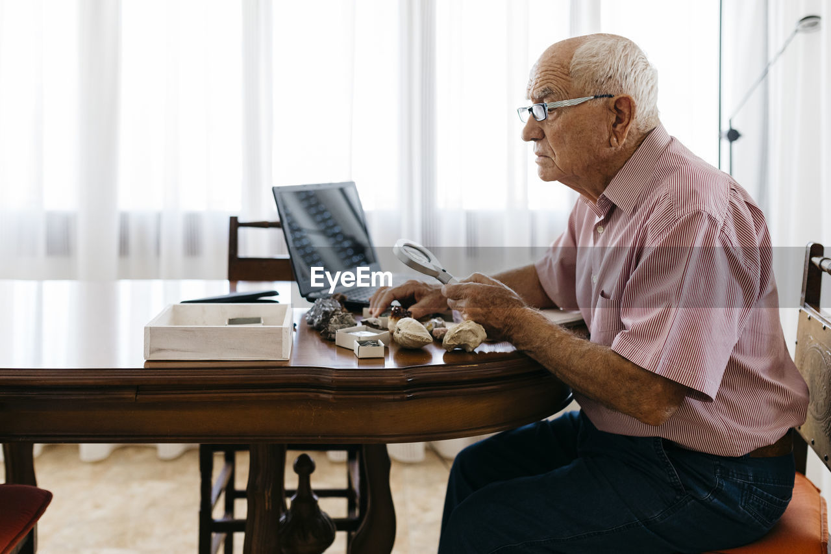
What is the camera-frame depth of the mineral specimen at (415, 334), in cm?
113.1
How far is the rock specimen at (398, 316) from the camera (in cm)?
123.0
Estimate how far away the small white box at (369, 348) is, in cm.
106.9
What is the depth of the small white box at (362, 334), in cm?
114.6
